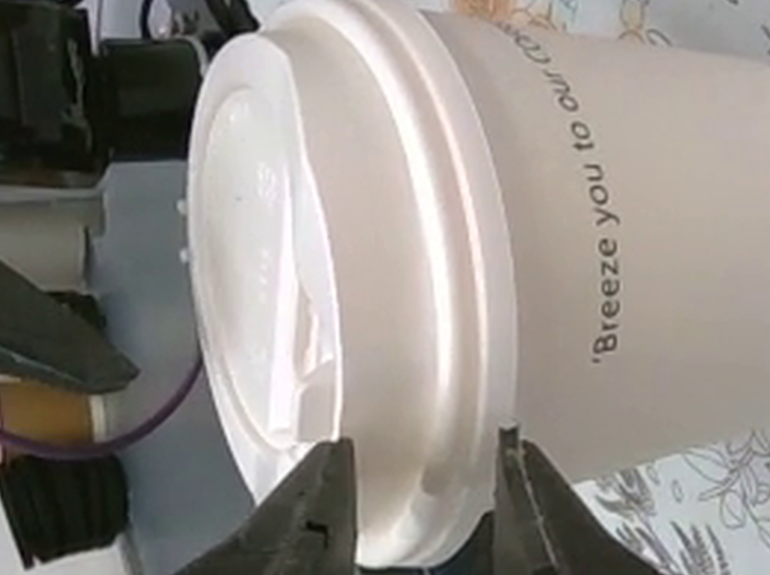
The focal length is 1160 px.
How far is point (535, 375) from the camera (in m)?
0.157
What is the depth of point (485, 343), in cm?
14.8
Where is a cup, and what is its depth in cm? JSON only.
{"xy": [626, 252], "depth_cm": 16.4}
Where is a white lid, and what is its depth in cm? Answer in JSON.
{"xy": [352, 258], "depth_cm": 14.7}
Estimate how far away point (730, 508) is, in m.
0.276
